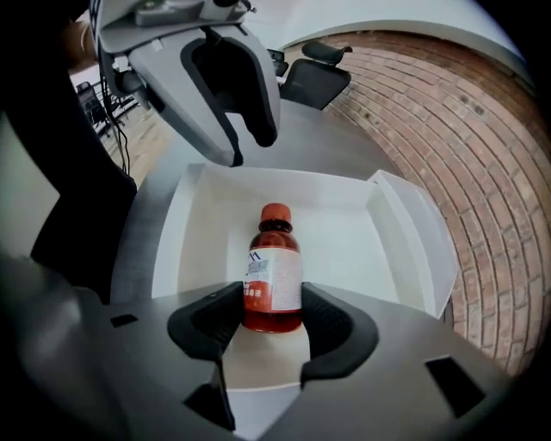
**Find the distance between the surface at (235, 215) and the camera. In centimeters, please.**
I'd say 14.2cm.

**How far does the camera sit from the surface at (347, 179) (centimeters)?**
About 13.6cm.

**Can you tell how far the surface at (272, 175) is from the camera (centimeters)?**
About 12.6cm from the camera.

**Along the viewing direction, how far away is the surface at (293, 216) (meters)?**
The surface at (293, 216) sits about 0.156m away.

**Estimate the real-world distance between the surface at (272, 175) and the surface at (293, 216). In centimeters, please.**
Estimated: 5.6cm.

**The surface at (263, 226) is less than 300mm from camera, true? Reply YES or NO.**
YES

